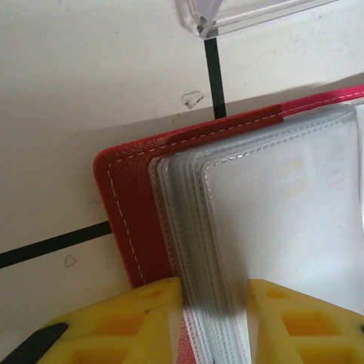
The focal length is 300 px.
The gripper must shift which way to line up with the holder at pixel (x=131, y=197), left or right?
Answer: Easy: left.
